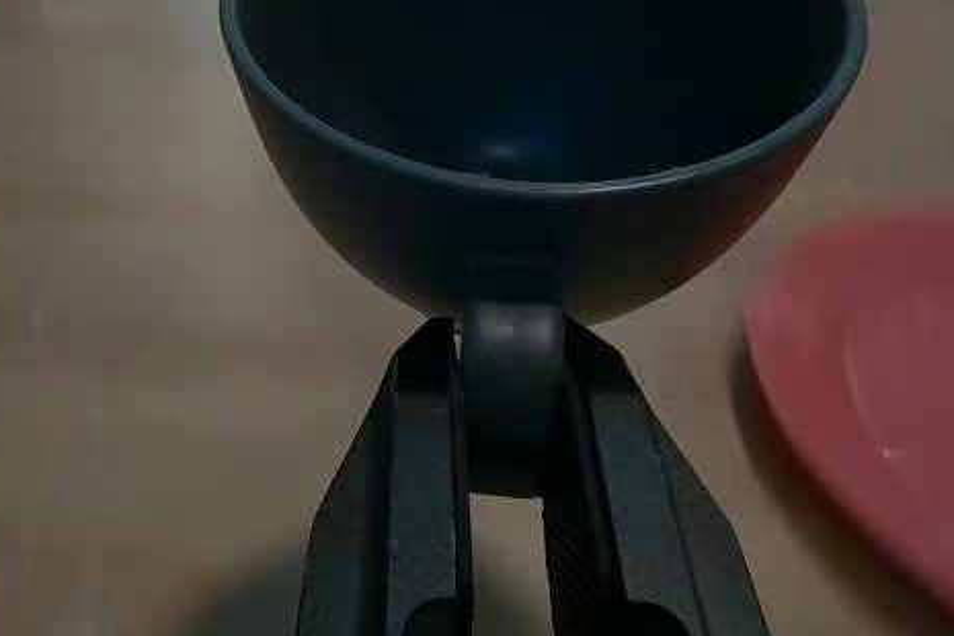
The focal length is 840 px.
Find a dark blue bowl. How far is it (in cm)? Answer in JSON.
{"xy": [536, 74], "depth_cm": 16.1}
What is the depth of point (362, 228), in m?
0.102
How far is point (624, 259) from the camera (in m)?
0.094
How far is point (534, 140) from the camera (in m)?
0.167
